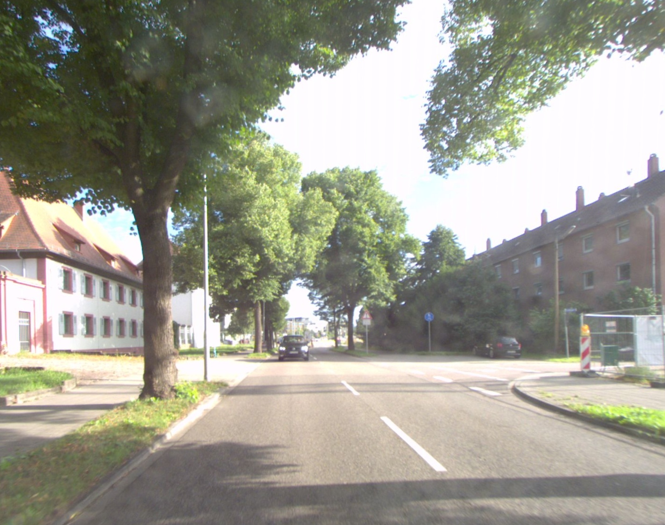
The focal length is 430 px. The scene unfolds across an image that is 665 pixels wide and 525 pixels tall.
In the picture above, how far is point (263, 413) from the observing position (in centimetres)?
852

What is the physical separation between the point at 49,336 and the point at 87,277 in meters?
6.99

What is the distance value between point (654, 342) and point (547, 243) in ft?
82.0

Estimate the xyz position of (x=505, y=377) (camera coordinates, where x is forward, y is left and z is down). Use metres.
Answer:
(15.12, -5.91, 4.02)

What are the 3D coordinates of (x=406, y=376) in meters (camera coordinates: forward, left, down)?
(15.86, -2.72, 4.26)

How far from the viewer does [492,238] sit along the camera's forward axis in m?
60.6

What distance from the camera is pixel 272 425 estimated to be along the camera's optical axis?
7.33 meters

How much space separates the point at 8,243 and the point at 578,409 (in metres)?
30.0

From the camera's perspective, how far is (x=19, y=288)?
22327mm

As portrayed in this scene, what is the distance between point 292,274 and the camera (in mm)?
37919

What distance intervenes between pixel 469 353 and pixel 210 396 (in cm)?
2446

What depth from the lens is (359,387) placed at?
12.3m

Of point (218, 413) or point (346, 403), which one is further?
point (346, 403)

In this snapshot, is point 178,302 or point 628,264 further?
point 178,302

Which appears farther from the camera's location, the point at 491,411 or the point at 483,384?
the point at 483,384

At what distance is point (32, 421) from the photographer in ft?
23.6

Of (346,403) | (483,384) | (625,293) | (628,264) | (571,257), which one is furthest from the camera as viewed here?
(571,257)

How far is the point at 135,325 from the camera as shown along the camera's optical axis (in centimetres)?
3925

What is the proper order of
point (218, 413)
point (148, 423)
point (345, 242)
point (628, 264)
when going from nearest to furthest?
point (148, 423) < point (218, 413) < point (628, 264) < point (345, 242)

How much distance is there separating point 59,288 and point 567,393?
2802cm

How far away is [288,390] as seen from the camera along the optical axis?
11.8 metres

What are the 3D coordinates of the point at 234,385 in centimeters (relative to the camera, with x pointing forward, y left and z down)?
(1335, 325, 401)

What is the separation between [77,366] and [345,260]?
996 inches
